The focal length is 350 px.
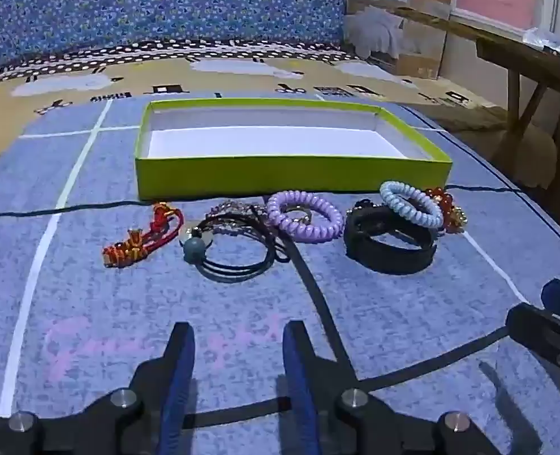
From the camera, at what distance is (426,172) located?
29.5cm

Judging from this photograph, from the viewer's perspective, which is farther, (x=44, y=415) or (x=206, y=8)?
(x=206, y=8)

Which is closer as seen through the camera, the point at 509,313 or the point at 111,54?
the point at 509,313

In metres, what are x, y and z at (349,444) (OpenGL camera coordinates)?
(0.017, -0.049, -0.067)

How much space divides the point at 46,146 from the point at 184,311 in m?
0.273

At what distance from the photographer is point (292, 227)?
0.719 ft

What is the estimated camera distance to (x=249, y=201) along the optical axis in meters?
0.253

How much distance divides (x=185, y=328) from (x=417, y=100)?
103.9cm

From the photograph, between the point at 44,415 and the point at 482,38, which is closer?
the point at 44,415

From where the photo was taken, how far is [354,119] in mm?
411

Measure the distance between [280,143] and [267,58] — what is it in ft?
3.359

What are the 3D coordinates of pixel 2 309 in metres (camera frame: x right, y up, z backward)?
(-0.148, -0.044, -0.139)

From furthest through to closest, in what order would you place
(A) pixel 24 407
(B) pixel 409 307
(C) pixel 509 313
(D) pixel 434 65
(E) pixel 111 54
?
(D) pixel 434 65 > (E) pixel 111 54 > (B) pixel 409 307 > (C) pixel 509 313 > (A) pixel 24 407

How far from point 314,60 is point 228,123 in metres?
1.077

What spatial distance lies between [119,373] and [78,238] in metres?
0.107

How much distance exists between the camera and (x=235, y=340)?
0.511 feet

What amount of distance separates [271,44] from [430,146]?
1.293m

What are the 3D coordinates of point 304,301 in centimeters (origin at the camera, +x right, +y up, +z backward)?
(1.3, -3.9, -18.0)

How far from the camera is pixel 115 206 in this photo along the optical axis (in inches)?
9.02

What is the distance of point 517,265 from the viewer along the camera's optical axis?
0.236 metres

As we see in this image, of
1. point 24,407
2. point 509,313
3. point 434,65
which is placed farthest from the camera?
point 434,65

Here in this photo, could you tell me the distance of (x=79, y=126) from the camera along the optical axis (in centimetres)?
35.4

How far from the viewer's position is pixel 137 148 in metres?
0.242
